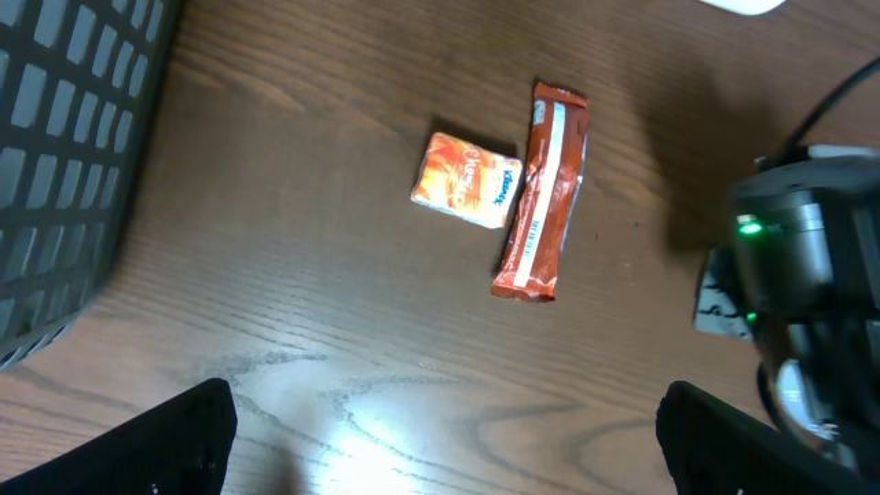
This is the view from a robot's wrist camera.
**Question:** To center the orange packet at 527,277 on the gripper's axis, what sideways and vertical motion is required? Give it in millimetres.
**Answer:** right by 65 mm / down by 101 mm

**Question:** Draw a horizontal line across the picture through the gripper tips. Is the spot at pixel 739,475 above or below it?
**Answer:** below

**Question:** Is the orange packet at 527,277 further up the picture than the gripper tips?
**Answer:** yes

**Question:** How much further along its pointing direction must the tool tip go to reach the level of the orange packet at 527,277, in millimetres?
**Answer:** 233 mm

